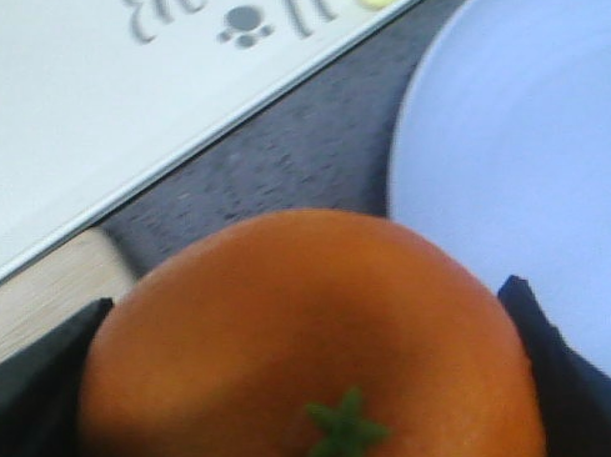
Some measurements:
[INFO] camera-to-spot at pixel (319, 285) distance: 83 mm.
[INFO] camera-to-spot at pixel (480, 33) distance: 230 mm.
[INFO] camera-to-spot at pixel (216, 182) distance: 225 mm.
